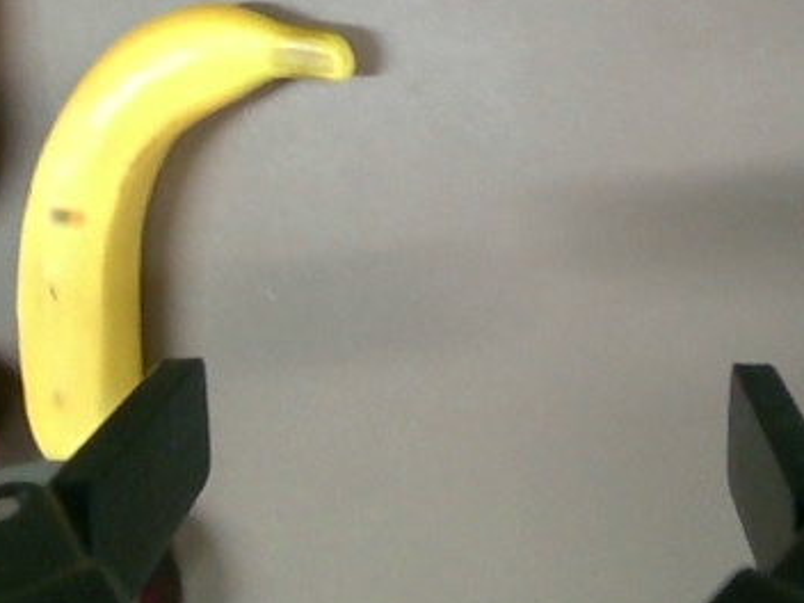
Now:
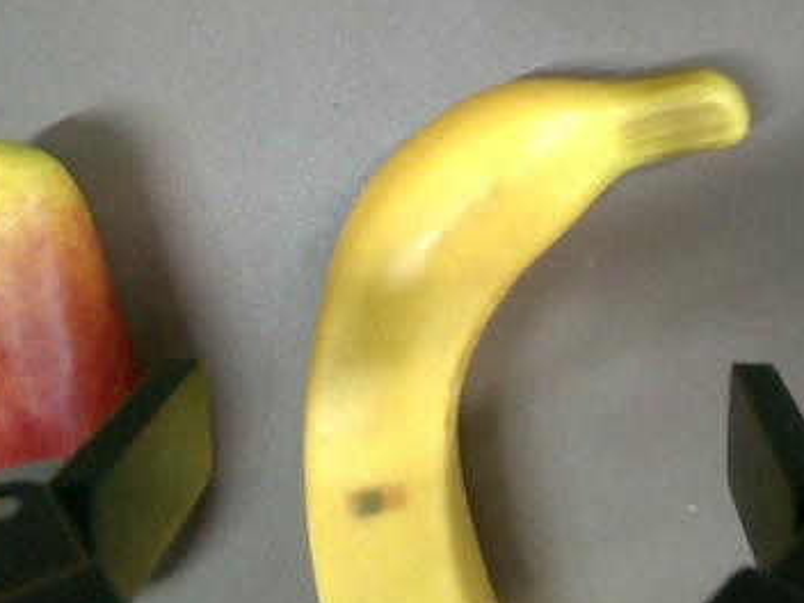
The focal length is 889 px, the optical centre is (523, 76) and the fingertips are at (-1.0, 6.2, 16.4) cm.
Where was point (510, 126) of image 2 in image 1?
[208, 31]
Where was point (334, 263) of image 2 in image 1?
[86, 78]
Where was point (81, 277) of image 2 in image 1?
out of view
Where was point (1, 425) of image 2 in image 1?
out of view
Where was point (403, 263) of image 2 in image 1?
[119, 90]
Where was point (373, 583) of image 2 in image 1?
[50, 262]
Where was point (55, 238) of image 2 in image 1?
out of view
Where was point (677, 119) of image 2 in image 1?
[303, 57]
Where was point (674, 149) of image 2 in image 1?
[299, 73]
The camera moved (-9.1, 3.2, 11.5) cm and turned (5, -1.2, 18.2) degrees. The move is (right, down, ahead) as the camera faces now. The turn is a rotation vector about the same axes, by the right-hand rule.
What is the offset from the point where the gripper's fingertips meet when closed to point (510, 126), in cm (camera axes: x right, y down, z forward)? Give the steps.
Same point in image 1: (208, 31)
Lens distortion: small
Corrected for the turn = (208, 31) rotated by (-5, 1.2, -18.2) degrees = (241, 205)
Parallax in x = 241 - 510 = -269 px
Pixels from centre = 241 - 523 = -282 px
Depth = (focal length · move right - pixels from centre · move ahead) / parallax = (889 · (-9.1) - (-282) · 11.5) / (-269) = (-8089.9 - (-3243)) / (-269) = -4846.9 / (-269) = 18.0 cm
Right of the camera = (x - centre x) · depth / focal length = (510 - 523) · 18.0 / 889 = -0.3 cm
Down from the camera = (y - centre y) · depth / focal length = (126 - 76) · 18.0 / 889 = 1.0 cm
Offset = (right, down, depth) - fingertips = (-0.3, 1.0, 18.0) - (-1.0, 6.2, 16.4) = (0.7, -5.2, 1.6) cm
Between the fingers? no
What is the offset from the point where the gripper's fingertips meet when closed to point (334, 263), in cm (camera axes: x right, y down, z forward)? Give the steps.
Same point in image 1: (86, 78)
Lens distortion: small
Corrected for the turn = (86, 78) rotated by (-5, 1.2, -18.2) degrees = (139, 288)
Parallax in x = 139 - 334 = -195 px
Pixels from centre = 139 - 523 = -384 px
Depth = (focal length · move right - pixels from centre · move ahead) / parallax = (889 · (-9.1) - (-384) · 11.5) / (-195) = (-8089.9 - (-4416)) / (-195) = -3673.9 / (-195) = 18.8 cm
Right of the camera = (x - centre x) · depth / focal length = (334 - 523) · 18.8 / 889 = -4.0 cm
Down from the camera = (y - centre y) · depth / focal length = (263 - 76) · 18.8 / 889 = 4.0 cm
Offset = (right, down, depth) - fingertips = (-4.0, 4.0, 18.8) - (-1.0, 6.2, 16.4) = (-3.0, -2.2, 2.4) cm
Between the fingers? no
